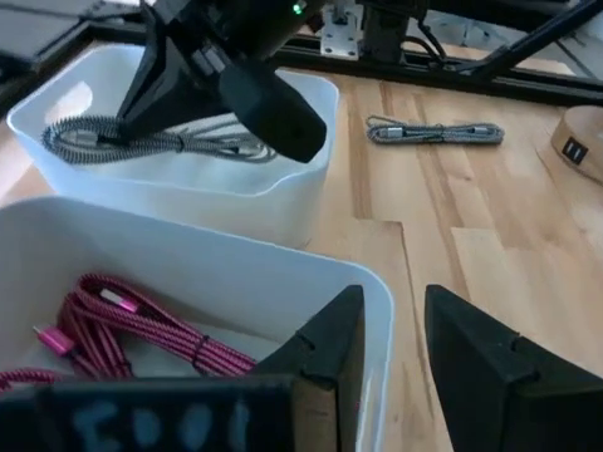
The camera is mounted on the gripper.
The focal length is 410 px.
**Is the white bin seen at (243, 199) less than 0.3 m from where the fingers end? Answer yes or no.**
yes

